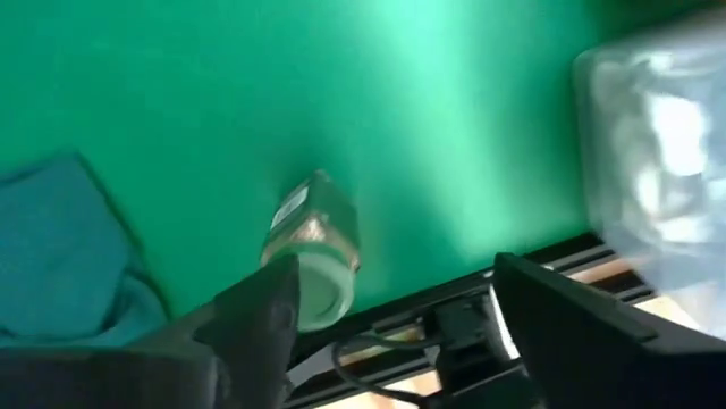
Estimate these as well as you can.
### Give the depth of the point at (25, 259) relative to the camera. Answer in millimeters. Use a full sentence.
The distance from the camera to the point at (25, 259) is 238 millimeters.

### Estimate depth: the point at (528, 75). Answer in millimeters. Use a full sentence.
The range from the camera to the point at (528, 75) is 237 millimeters.

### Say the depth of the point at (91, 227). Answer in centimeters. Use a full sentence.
In camera coordinates, the point at (91, 227) has a depth of 24.5 centimeters.

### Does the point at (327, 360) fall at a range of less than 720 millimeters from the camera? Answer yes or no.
yes

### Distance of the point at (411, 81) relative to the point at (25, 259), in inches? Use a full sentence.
As the crow flies, the point at (25, 259) to the point at (411, 81) is 10.9 inches.

